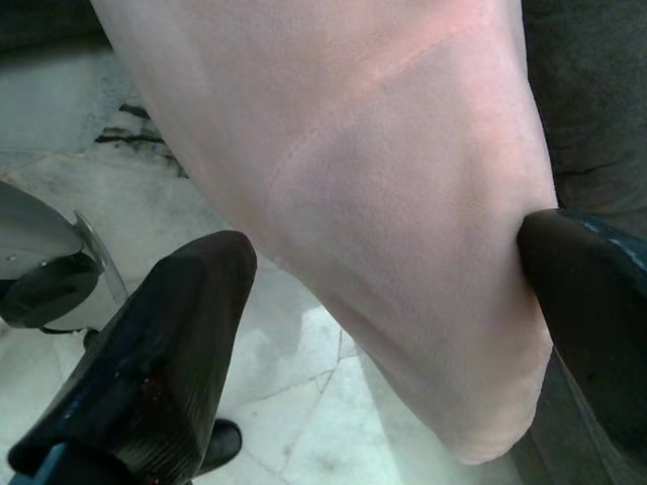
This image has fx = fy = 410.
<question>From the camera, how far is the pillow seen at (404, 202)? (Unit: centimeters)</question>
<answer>About 8.6 cm.</answer>
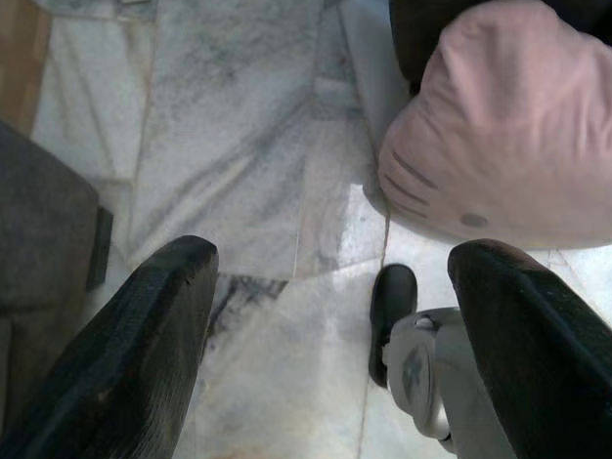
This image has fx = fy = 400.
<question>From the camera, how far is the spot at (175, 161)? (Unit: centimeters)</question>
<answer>About 67.3 cm.</answer>
